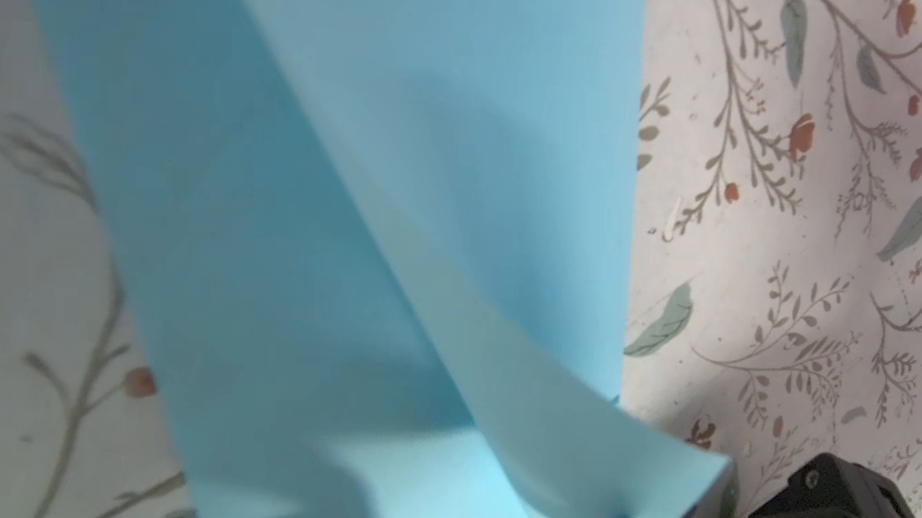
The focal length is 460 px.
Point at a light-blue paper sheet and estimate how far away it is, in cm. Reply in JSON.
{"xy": [350, 61], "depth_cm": 7.4}
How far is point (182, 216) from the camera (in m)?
0.070
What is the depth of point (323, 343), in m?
0.086
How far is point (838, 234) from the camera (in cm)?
15.9
